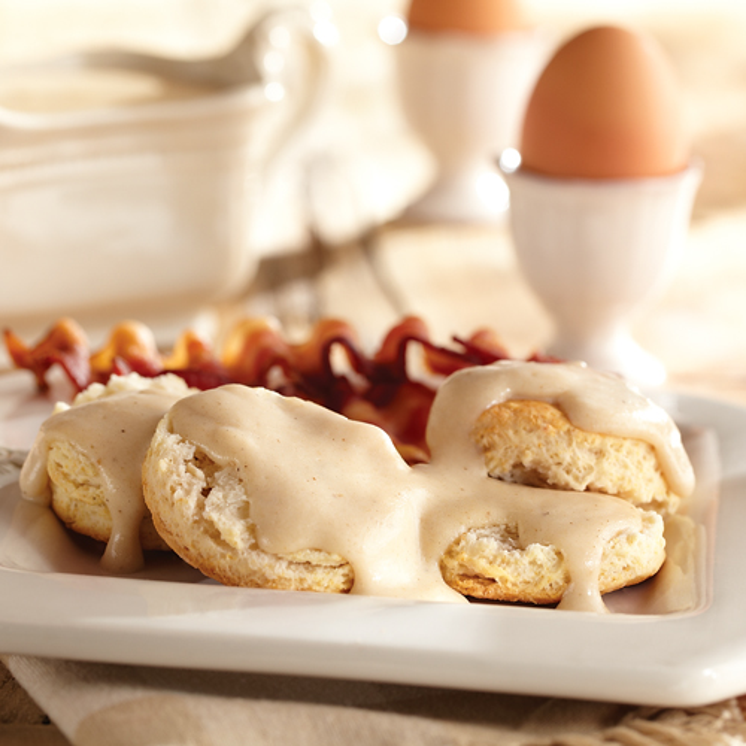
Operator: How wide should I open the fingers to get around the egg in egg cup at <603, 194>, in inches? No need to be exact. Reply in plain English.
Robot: Approximately 2 inches.
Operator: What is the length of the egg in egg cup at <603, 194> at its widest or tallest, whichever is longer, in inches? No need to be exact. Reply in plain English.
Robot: Roughly 4 inches.
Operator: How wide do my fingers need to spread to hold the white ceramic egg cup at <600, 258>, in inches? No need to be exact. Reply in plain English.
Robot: 2 inches, roughly.
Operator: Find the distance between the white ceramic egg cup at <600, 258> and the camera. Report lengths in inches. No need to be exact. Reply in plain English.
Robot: Roughly 17 inches from the viewpoint.
